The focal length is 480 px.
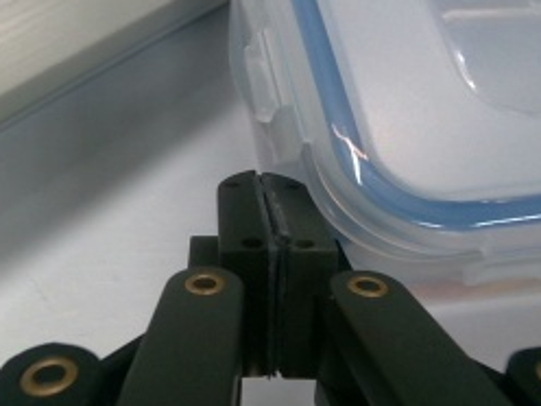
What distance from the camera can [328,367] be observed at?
8.2cm

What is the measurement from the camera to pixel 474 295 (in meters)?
0.145

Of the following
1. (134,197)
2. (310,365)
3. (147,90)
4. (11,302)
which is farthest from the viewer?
(147,90)

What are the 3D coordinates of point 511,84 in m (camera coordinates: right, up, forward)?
(0.091, 0.045, 0.190)

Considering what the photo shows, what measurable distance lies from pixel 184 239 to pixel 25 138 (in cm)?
6.2

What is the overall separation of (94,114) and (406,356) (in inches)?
5.05

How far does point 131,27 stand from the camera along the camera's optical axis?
159 millimetres

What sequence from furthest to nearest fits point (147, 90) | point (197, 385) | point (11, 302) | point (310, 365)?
point (147, 90) → point (11, 302) → point (310, 365) → point (197, 385)

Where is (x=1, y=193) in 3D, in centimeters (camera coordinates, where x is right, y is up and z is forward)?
(-8.1, 0.3, 13.5)

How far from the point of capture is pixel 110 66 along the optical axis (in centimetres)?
16.3

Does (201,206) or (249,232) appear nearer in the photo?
(249,232)

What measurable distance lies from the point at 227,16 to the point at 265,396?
0.457ft

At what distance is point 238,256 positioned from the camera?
8.7 centimetres

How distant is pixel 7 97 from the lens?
0.453 ft

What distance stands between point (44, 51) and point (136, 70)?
3.1cm

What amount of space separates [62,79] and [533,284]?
0.528 ft

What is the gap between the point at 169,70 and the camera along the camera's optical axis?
168 mm

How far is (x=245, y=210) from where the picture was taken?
3.99 inches

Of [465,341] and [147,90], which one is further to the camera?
[147,90]

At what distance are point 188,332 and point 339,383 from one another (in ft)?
0.093

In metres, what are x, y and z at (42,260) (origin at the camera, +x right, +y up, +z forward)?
(-0.064, -0.016, 0.127)

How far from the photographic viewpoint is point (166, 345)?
6.3cm

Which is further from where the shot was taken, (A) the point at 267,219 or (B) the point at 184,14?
(B) the point at 184,14
